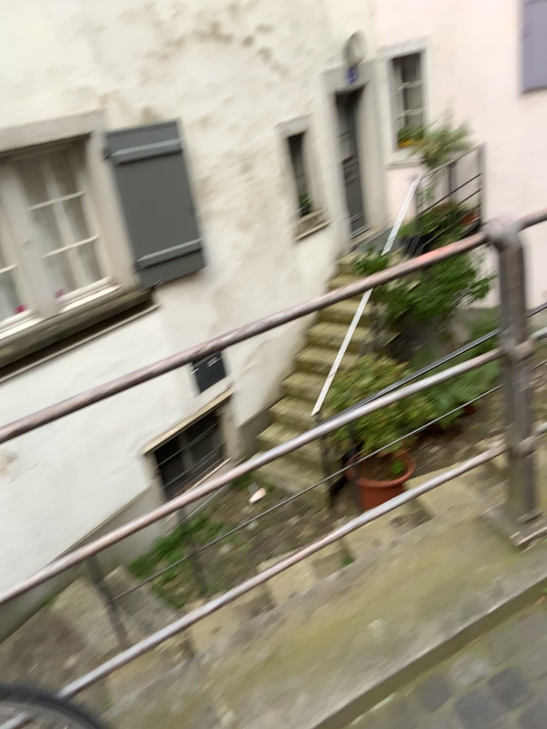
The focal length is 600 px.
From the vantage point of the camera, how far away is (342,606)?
5.76ft

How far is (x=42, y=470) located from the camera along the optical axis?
14.3ft

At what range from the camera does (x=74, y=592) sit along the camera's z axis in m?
4.49

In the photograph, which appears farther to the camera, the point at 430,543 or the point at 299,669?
the point at 430,543

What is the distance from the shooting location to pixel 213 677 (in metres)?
1.63

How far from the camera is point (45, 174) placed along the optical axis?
4395 millimetres

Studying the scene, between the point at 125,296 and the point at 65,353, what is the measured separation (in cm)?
64

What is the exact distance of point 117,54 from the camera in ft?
14.7

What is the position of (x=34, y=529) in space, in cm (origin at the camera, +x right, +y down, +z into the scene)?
(-174, 121, 438)

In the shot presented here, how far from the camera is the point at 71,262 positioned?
186 inches

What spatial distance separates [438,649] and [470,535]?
1.26 ft

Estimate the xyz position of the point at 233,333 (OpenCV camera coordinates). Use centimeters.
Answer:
(-9, -7, 139)

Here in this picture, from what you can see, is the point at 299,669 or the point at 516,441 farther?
the point at 516,441

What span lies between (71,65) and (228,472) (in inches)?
151

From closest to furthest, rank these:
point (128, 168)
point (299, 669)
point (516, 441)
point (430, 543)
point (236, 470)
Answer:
point (236, 470)
point (299, 669)
point (516, 441)
point (430, 543)
point (128, 168)

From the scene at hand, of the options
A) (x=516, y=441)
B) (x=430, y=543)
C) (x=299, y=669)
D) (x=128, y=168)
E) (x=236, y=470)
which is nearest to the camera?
(x=236, y=470)

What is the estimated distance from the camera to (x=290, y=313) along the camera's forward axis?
1.39 meters

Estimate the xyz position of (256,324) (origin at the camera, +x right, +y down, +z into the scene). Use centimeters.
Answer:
(-4, -9, 145)

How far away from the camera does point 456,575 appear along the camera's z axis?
69.4 inches

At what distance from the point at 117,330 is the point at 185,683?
3.48 metres

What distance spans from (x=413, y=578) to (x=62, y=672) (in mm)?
3051

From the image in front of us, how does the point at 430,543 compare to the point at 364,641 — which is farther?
the point at 430,543

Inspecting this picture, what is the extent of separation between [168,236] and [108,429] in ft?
5.41
